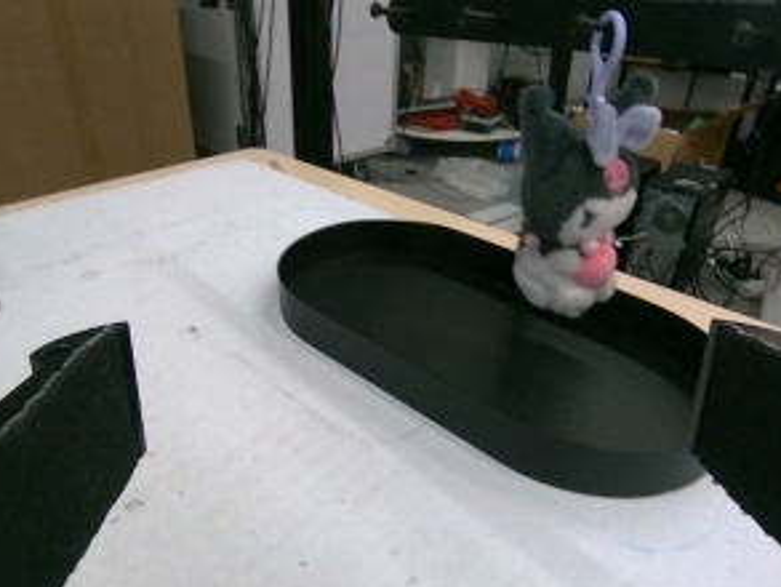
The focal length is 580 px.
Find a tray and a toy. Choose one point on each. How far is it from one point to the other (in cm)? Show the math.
Tray: pixel (561, 393), depth ≈ 32.5 cm
Toy: pixel (582, 166), depth ≈ 28.6 cm
Gap in the image plane ≈ 11.7 cm
Depth gap = 32.5 - 28.6 = 3.9 cm
Straight-line distance = √(gap in the image plane² + depth gap²) = √(11.7² + 3.9²) = 12.3 cm
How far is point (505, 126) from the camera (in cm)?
280.7
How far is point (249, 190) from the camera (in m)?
0.615
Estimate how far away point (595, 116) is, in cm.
27.7
